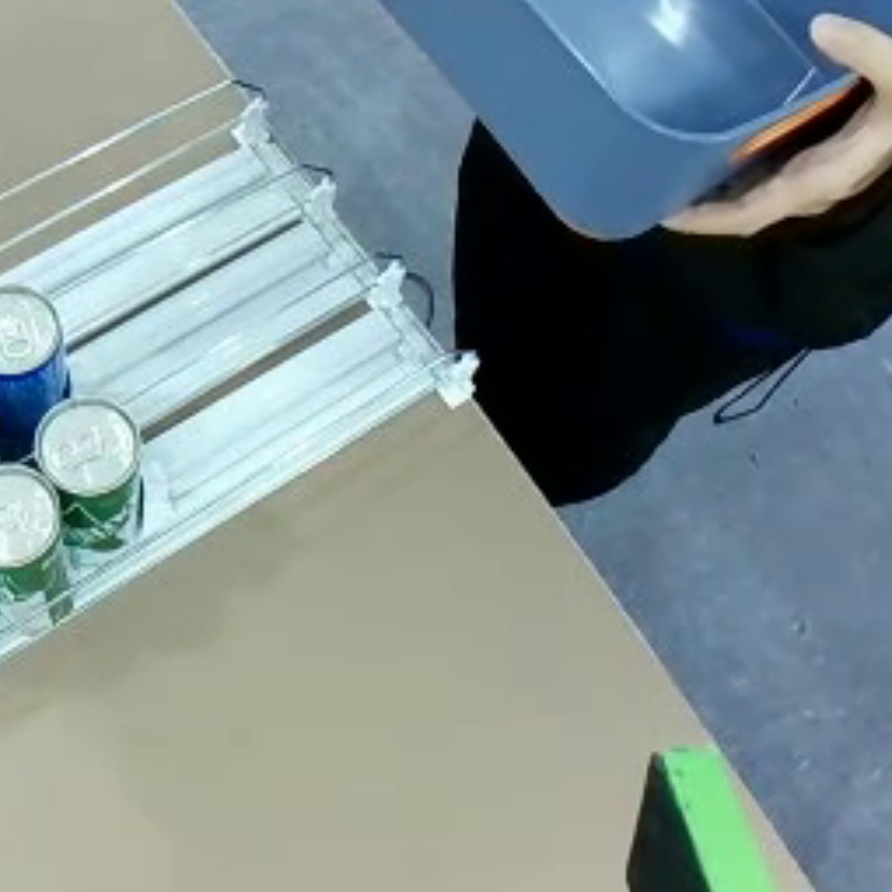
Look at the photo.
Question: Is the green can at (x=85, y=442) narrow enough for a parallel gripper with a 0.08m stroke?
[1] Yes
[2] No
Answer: [1] Yes

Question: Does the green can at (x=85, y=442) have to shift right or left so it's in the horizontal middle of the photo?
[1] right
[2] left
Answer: [1] right

